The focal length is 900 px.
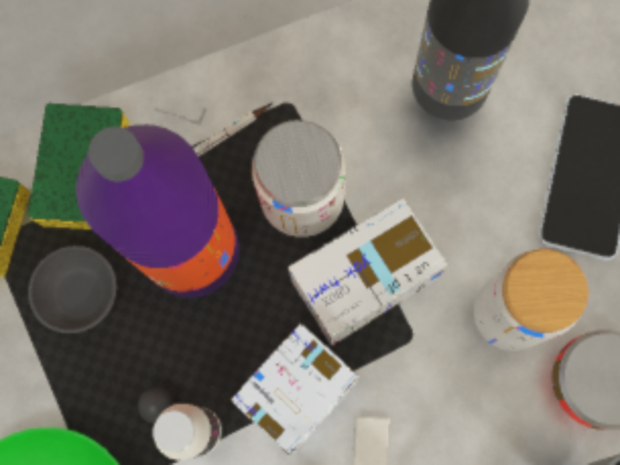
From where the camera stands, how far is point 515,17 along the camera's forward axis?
0.675 meters

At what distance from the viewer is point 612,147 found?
0.845 meters

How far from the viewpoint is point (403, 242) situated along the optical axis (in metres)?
0.761

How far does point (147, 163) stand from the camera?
56.0 centimetres

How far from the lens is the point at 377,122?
34.06 inches

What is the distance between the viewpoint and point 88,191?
0.588 m

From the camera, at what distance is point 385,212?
0.767 m

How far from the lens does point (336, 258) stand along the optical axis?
75.9 cm
